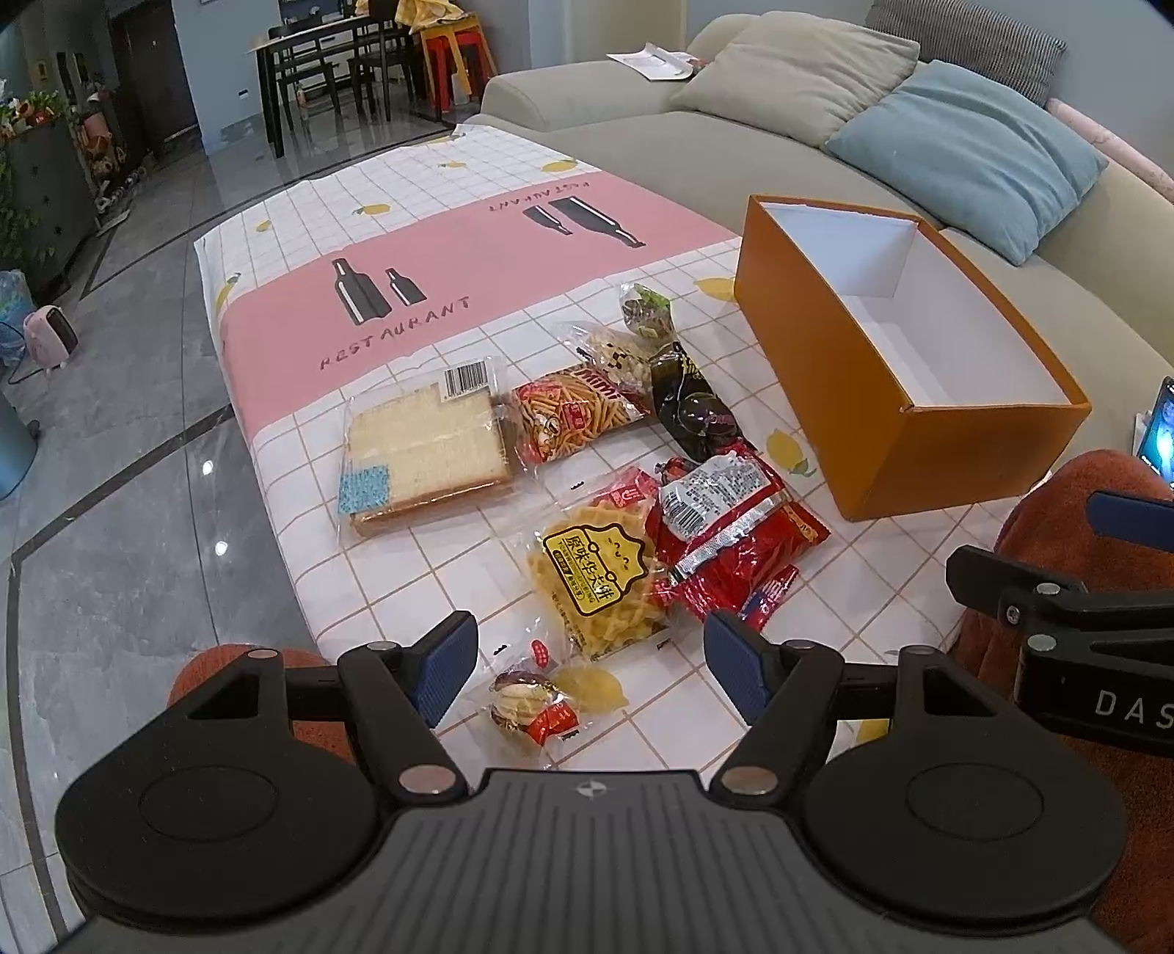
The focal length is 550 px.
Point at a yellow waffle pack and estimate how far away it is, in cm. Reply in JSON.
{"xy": [595, 580], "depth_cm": 29.5}
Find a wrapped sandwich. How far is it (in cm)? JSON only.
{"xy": [423, 456], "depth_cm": 35.6}
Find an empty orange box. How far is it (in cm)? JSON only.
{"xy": [910, 456], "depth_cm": 29.9}
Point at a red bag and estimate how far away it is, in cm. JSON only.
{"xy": [734, 536], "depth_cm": 29.3}
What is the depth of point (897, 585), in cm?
32.3
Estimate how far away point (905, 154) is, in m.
0.683
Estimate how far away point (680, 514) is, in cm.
29.8
